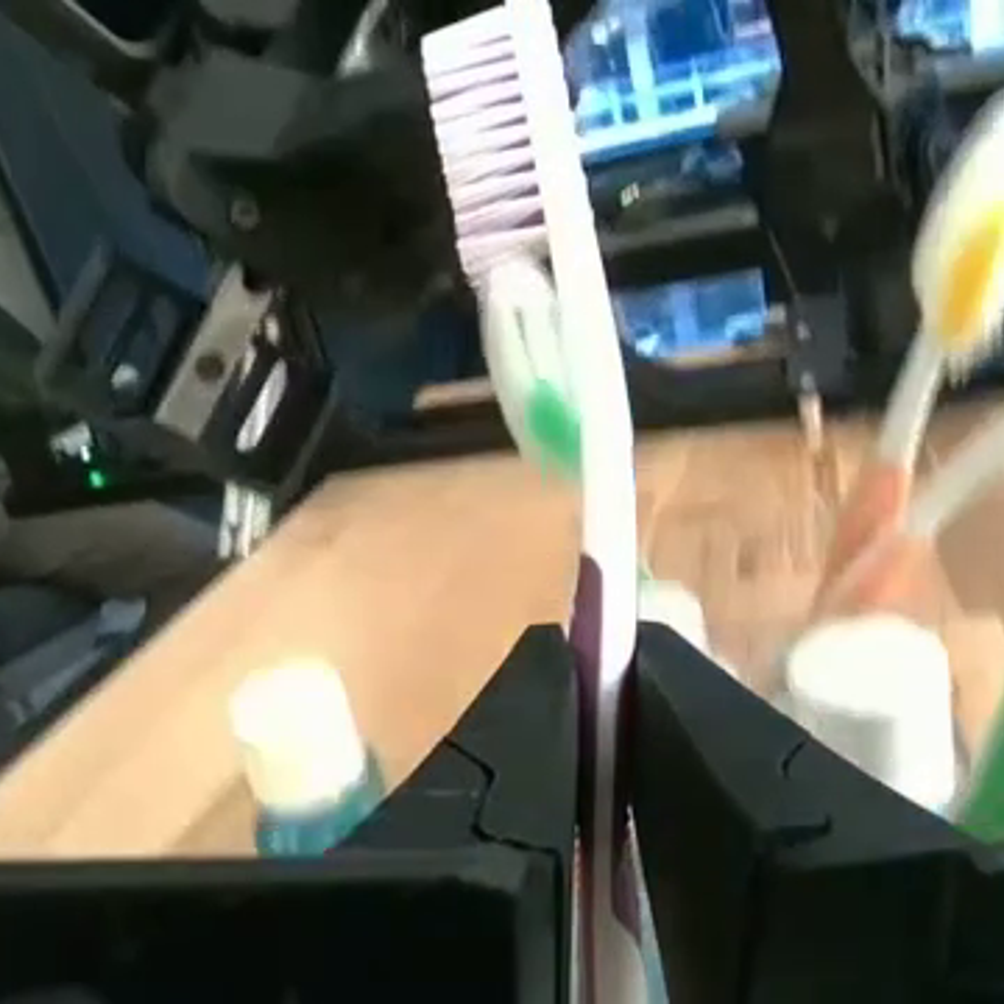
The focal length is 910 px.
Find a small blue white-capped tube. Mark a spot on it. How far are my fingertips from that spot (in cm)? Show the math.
Where the fingertips would meet: at (607, 655), depth ≈ 10.9 cm
Small blue white-capped tube: at (308, 754), depth ≈ 16.8 cm
Ahead = object depth - fingertip depth = 16.8 - 10.9 = 5.9 cm
Right of the fingertips ≈ -5.0 cm
Down from the fingertips ≈ 2.9 cm
Total distance = √(ahead² + right² + down²) = √(5.9² + (-5.0)² + 2.9²) = 8.3 cm
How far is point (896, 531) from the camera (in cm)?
15.9
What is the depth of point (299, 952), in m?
0.035
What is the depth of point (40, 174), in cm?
227.7
